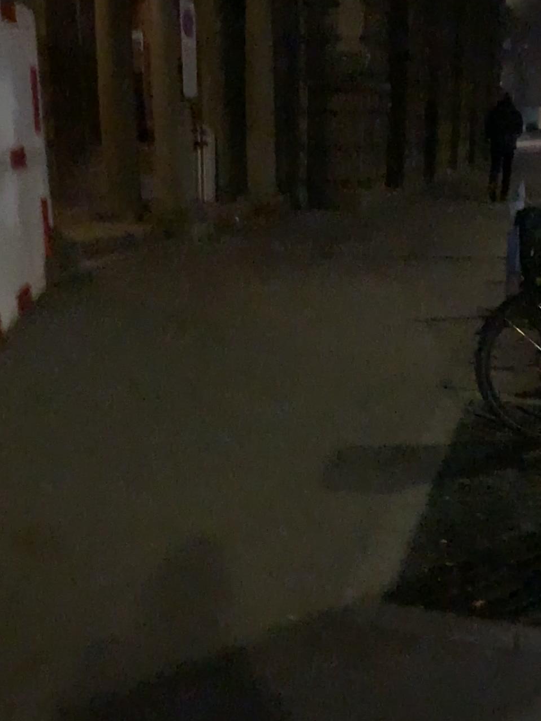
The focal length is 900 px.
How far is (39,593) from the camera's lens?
2.79 m

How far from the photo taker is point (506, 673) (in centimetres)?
237

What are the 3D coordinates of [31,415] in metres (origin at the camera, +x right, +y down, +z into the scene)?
(-1.14, 0.26, 4.33)

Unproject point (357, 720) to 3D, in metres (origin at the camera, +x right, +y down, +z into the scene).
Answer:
(0.21, 0.88, 2.19)

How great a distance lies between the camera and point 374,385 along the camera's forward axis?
4.80m

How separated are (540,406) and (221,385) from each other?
1681 millimetres

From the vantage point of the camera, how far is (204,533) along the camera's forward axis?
10.4 ft

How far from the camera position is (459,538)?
3.19m

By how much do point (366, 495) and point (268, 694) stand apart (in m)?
1.33

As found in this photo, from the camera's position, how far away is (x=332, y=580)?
114 inches

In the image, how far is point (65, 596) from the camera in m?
2.76

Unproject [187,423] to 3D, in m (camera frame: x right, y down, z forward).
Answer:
(-0.39, 0.30, 4.23)

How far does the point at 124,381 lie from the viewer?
4831 millimetres

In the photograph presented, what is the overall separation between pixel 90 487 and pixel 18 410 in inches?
40.3

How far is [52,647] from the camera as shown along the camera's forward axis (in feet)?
8.21
